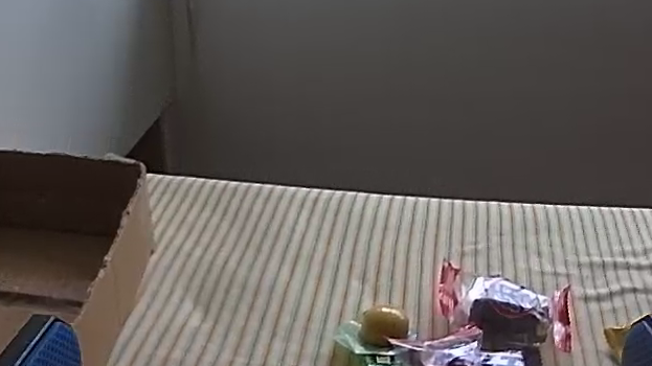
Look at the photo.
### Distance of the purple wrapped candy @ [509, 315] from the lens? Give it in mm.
It's 357 mm away.

